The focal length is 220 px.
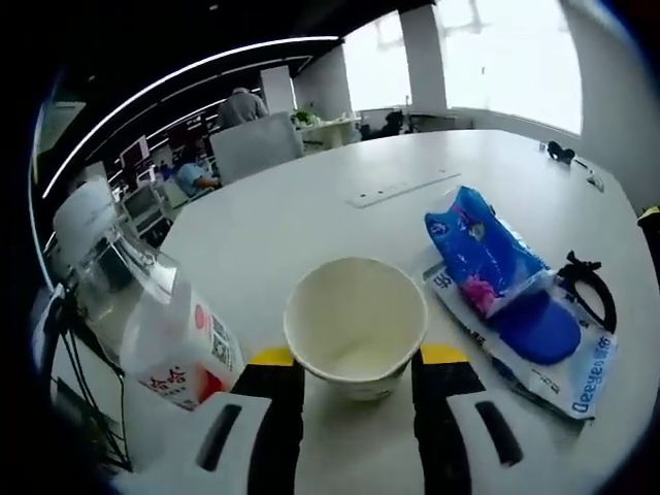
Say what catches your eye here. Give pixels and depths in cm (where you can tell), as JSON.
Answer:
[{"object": "grey chair", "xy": [254, 147], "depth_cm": 92.4}, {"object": "white pillar", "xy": [425, 57]}]

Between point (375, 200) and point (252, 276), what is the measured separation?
24.2 cm

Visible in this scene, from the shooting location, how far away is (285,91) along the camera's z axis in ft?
13.874

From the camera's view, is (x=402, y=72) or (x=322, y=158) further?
(x=402, y=72)

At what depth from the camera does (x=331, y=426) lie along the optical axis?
116 mm

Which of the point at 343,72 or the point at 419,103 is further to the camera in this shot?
the point at 343,72

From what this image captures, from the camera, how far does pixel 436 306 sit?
18.6cm

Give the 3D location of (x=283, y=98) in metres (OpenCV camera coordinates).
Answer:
(-1.741, -3.930, 4.310)

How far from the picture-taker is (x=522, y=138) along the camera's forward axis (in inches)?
40.15

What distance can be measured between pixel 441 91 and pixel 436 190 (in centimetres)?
274.4

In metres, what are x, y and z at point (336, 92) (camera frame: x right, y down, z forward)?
(-0.329, -3.531, 3.824)

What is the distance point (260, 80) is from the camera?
12.514 ft

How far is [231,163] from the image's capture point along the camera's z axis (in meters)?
0.883

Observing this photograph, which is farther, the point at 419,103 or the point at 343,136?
the point at 343,136

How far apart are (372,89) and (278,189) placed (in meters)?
3.771

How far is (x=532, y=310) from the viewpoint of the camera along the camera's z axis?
0.140m

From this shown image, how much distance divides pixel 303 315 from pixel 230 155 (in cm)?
107.8

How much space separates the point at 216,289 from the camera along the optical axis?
0.818 ft
